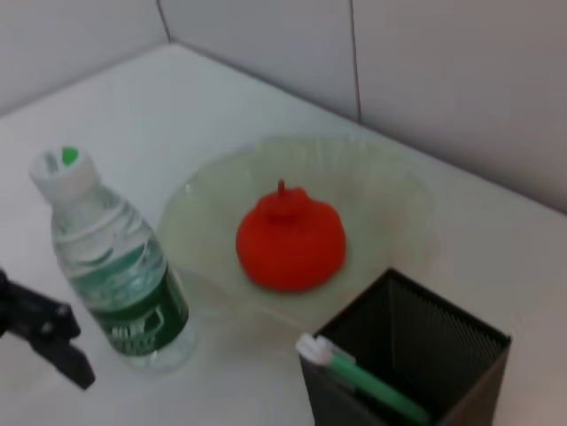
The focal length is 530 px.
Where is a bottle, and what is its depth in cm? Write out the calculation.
Location: (116, 276)
Endpoints: (71, 284), (152, 231)
Apparent size = sqrt((152 - 71)^2 + (284 - 231)^2) = 97 px
Actual size ≈ 5.7 cm
Distance = focal length * actual size / apparent size = 530 * 5.7 / 97 = 31.1 cm
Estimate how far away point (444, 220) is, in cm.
46.2
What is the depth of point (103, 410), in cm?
37.9
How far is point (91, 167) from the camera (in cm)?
29.9
